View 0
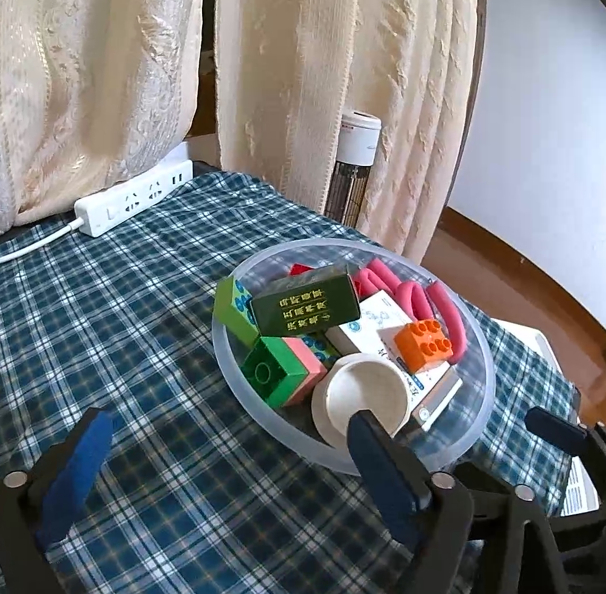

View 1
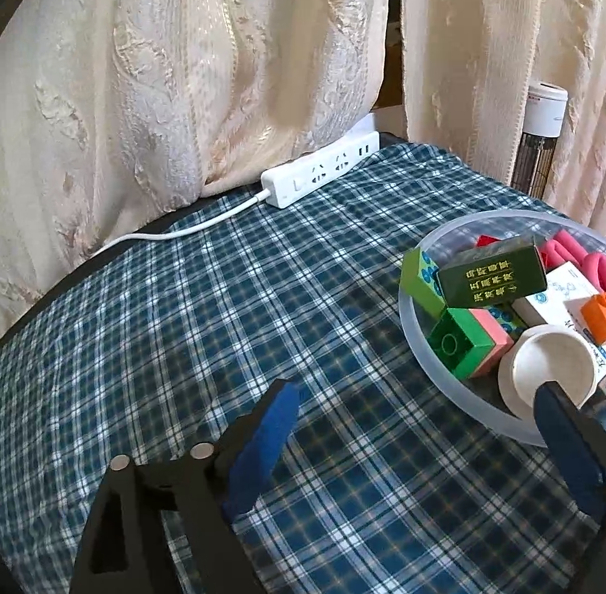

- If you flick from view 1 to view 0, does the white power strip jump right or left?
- Left
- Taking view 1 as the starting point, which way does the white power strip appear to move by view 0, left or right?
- Left
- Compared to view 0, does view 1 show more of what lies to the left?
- Yes
